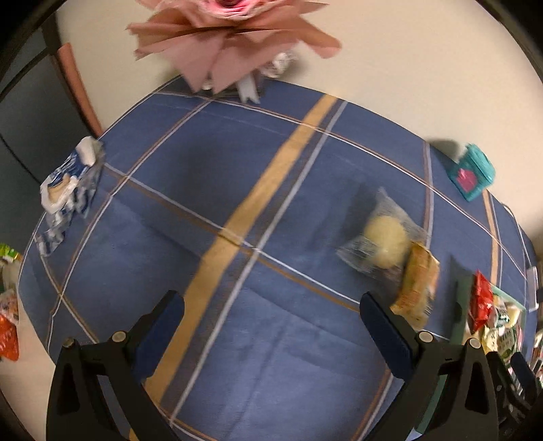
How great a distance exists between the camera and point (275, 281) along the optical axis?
20.7 cm

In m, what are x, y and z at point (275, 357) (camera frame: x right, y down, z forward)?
(0.005, 0.120, 0.175)

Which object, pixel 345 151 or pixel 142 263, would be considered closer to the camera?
pixel 142 263

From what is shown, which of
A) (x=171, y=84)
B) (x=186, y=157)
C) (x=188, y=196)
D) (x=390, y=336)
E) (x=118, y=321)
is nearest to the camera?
(x=390, y=336)

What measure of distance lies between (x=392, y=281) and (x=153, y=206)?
30.8 cm

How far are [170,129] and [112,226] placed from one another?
0.196 metres

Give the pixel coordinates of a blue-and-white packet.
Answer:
(68, 190)

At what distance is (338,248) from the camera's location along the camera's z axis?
0.735 feet

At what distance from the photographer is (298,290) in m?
0.204

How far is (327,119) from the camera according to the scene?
1.057ft

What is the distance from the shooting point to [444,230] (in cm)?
23.7

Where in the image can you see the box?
(458, 312)

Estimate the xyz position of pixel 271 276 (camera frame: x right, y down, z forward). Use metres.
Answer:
(0.001, 0.045, 0.209)

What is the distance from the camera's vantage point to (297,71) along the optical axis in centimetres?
35.3

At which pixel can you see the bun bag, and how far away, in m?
[384,237], 0.189 m

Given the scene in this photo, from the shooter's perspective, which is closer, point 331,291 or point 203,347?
point 203,347

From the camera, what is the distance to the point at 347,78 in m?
0.320

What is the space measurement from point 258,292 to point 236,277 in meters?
0.028

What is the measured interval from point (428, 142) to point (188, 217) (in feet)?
1.604

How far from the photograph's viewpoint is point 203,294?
198 millimetres
